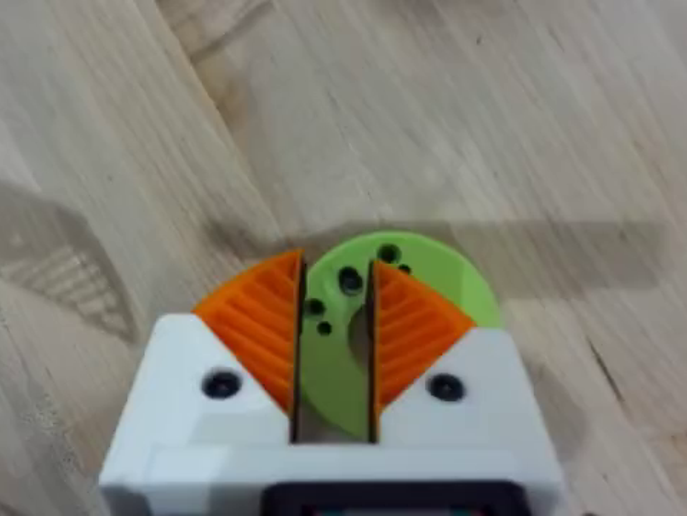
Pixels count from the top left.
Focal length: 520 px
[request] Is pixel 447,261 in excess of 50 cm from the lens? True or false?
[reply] false
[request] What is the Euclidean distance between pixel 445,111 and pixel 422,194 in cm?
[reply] 3.9
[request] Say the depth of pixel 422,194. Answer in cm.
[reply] 23.6
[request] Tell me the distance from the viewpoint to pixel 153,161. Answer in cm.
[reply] 24.0
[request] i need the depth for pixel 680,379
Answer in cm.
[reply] 23.1
